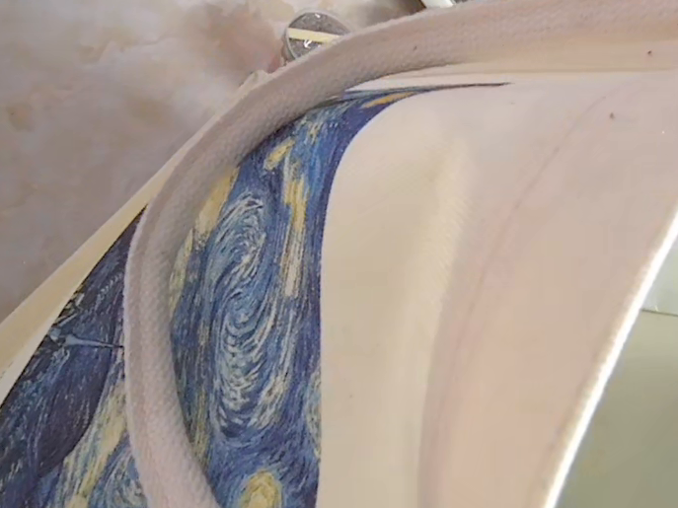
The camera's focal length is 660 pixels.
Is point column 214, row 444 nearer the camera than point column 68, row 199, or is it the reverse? Point column 214, row 444.
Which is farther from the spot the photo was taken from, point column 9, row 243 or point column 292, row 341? Point column 9, row 243.
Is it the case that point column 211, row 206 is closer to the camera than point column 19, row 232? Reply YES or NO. YES.
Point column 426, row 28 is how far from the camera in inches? Approximately 6.8 inches.
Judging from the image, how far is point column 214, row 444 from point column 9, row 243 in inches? Approximately 10.5 inches.
